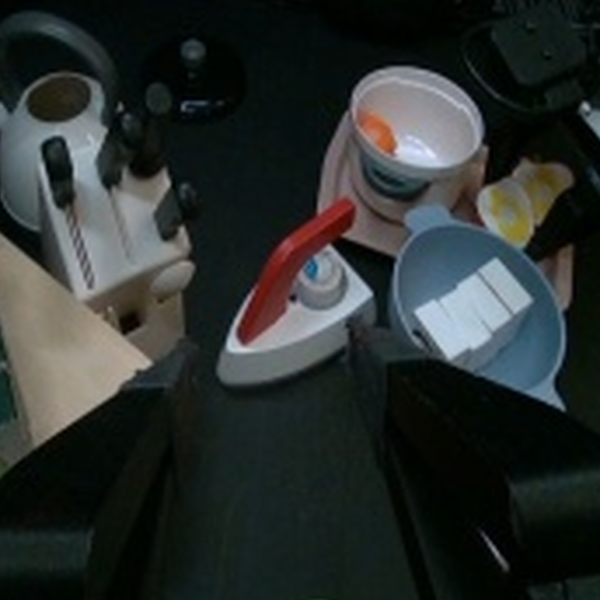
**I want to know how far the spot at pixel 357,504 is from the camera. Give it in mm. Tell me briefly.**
The estimated depth of the spot at pixel 357,504 from the camera is 341 mm.

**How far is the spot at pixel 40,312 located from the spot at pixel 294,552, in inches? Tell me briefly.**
The spot at pixel 40,312 and the spot at pixel 294,552 are 6.9 in apart.

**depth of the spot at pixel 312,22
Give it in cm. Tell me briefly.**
Relative to the camera, the spot at pixel 312,22 sits at a depth of 59.2 cm.

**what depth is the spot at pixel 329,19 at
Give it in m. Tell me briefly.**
From where the picture was taken, the spot at pixel 329,19 is about 0.599 m away.

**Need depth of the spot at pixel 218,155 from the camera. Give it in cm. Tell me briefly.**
Seen from the camera, the spot at pixel 218,155 lies at a depth of 47.5 cm.

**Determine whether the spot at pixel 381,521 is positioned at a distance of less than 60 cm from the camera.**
Yep

